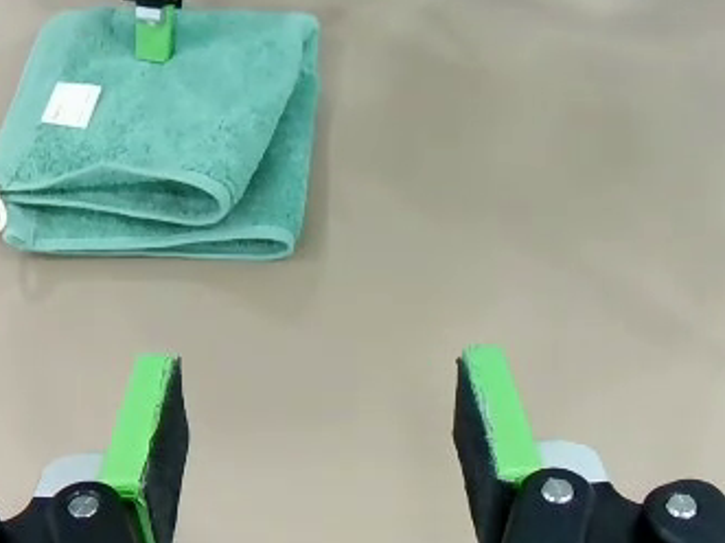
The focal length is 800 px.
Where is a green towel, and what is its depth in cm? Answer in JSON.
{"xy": [187, 165], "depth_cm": 43.0}
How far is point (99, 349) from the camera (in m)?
0.400
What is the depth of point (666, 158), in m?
0.462
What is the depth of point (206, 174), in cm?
42.5
